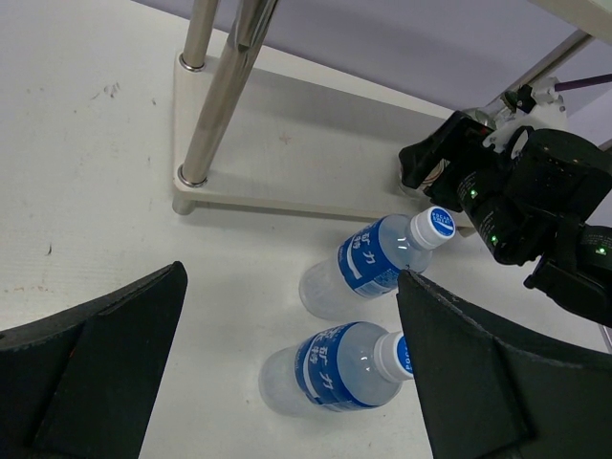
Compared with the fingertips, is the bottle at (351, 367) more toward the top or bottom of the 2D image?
Bottom.
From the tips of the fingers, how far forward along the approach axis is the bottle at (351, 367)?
10mm.
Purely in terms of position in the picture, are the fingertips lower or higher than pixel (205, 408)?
Higher.
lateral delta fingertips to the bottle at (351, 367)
38mm right.
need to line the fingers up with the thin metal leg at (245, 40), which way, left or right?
Left.
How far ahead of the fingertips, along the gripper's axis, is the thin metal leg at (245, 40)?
162mm.
